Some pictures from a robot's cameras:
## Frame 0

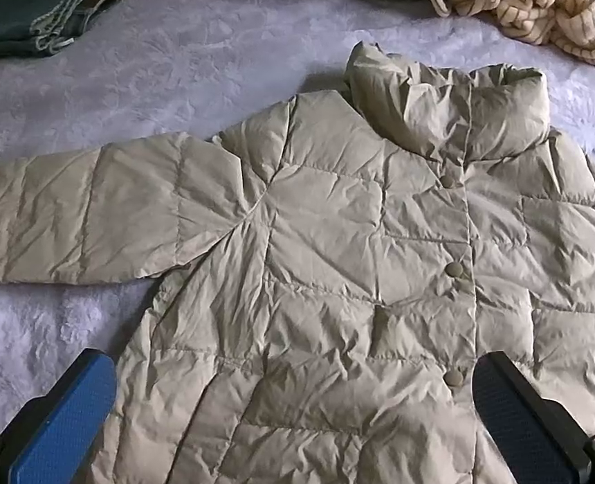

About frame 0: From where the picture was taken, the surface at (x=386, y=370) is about 12.3 inches away.
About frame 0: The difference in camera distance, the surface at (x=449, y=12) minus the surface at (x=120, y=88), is 3.3 inches.
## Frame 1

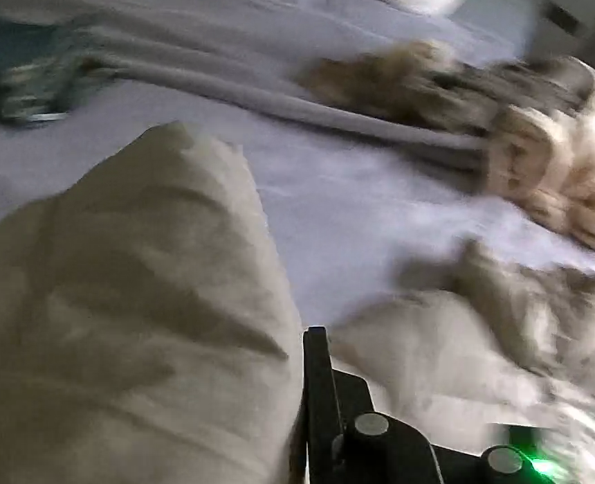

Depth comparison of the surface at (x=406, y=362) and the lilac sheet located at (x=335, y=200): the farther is the lilac sheet located at (x=335, y=200).
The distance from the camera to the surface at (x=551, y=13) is 54.3 inches.
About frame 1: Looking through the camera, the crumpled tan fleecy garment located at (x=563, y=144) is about 19.9 inches away.
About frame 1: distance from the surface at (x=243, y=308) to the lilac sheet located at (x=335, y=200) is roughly 14.8 inches
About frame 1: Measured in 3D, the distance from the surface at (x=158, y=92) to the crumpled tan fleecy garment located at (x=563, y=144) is 21.9 inches.
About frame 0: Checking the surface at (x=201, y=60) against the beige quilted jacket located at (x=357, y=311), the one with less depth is the beige quilted jacket located at (x=357, y=311).
